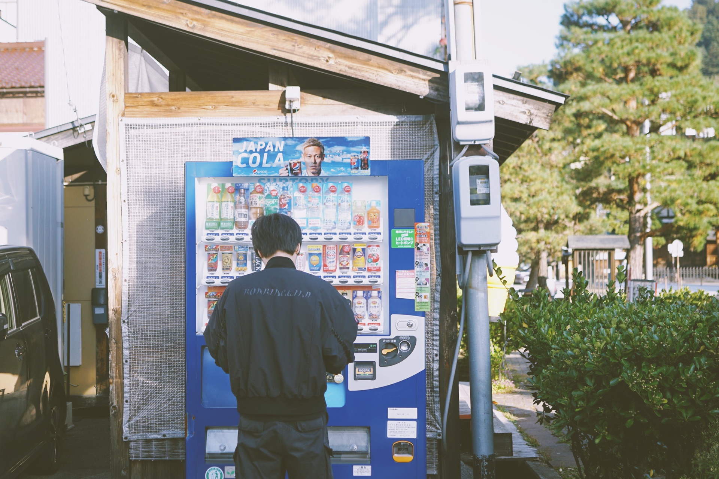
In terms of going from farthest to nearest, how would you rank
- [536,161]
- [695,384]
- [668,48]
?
[536,161] > [668,48] > [695,384]

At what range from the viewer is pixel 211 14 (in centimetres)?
379

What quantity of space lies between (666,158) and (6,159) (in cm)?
1692

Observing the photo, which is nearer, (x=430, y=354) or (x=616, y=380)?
(x=616, y=380)

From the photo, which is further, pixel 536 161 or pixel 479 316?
pixel 536 161

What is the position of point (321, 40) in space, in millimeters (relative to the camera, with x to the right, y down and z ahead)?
(-260, -1366, 3777)

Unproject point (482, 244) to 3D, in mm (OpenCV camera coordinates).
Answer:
(784, 35, 3514)

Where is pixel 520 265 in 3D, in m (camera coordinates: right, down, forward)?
(11.19, 1.84, 38.38)

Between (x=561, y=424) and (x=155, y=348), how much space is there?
269 cm

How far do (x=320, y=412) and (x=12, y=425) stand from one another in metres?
2.56

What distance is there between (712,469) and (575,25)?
2060 cm

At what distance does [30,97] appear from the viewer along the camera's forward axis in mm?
11031

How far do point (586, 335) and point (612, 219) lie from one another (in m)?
19.9

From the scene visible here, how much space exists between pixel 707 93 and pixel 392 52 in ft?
52.5

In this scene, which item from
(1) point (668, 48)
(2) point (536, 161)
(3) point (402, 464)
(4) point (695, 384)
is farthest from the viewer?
(2) point (536, 161)

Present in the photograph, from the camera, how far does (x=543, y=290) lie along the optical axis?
3.85 metres

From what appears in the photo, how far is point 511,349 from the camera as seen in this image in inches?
155

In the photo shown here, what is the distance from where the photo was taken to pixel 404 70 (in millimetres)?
3760

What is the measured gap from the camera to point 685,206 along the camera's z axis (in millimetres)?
16375

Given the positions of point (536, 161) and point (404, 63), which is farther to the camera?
point (536, 161)

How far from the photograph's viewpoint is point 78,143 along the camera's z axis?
6461 mm

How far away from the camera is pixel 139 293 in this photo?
3893 millimetres

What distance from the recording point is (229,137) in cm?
392
